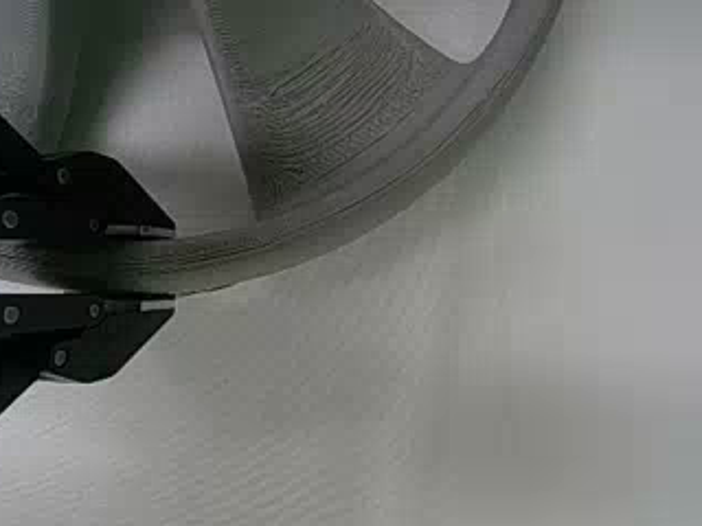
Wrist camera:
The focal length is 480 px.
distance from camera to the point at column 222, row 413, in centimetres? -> 18.4 cm
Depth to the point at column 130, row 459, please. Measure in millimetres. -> 181 mm
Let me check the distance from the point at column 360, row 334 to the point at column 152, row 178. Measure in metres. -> 0.100 m
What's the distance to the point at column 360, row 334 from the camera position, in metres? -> 0.188 m
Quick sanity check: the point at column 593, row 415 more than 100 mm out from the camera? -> Yes
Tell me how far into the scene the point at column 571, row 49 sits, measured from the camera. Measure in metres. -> 0.207 m
